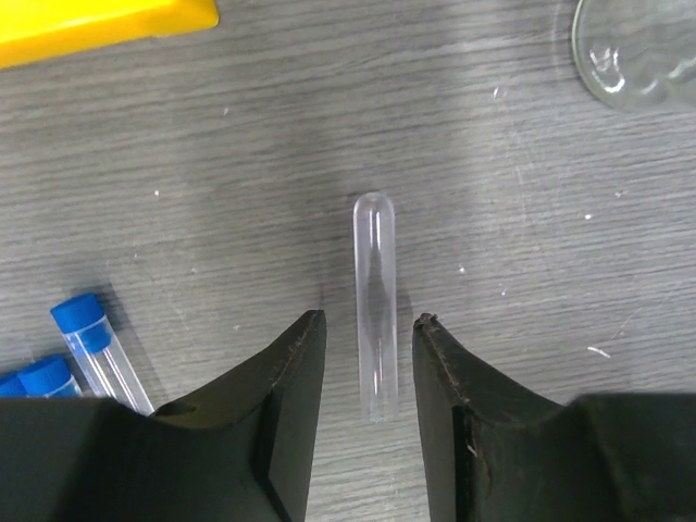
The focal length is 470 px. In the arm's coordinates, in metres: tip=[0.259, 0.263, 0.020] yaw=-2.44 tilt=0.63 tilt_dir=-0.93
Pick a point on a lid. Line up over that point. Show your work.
Lid: pixel (44, 375)
Where the gripper would land: (365, 313)
Offset right in the picture ~ -0.102 m
Offset up in the picture ~ -0.015 m
Picture right, in the arm's axes = (cos(yaw), sin(yaw)) = (cos(-2.44), sin(-2.44)) = (-0.764, -0.645)
Picture up, in the arm's axes = (-sin(yaw), cos(yaw)) = (0.645, -0.764)
Move = offset right * picture right + offset up * picture up = -0.102 * (-0.764, -0.645) + (-0.015) * (0.645, -0.764) = (0.068, 0.077) m
Goal = tip + move = (0.259, 0.263) + (0.068, 0.077) = (0.327, 0.340) m
Length of the move = sqrt(0.068**2 + 0.077**2) = 0.103 m
Lined up before the move (within 0.02 m)? 0.103 >= 0.02, so no
